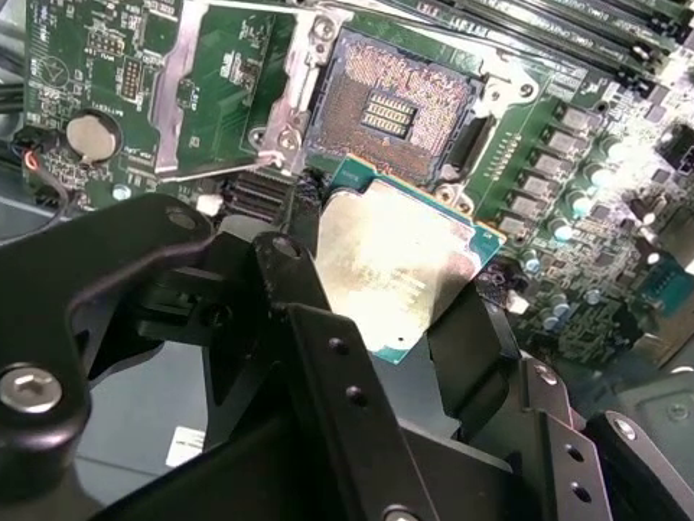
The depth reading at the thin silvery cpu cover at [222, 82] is 23.0 cm.
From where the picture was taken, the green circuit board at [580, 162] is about 24.4 cm away.
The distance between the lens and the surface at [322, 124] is 23.4 cm.
